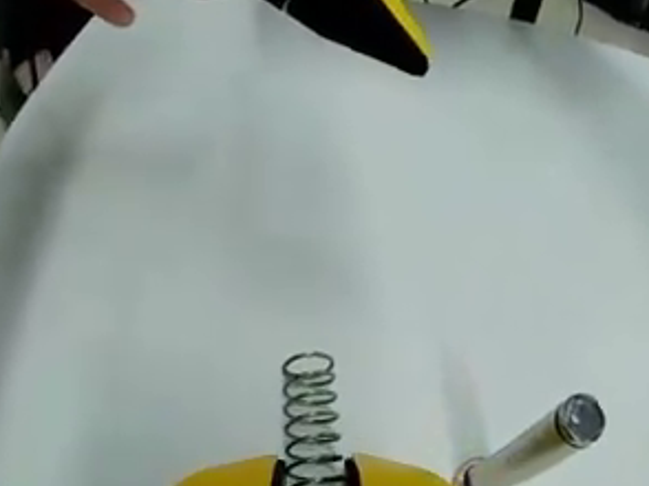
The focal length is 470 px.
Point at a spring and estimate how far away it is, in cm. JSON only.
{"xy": [310, 398], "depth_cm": 13.9}
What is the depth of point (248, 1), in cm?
35.6
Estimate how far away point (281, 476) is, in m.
0.099
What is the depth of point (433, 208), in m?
0.198
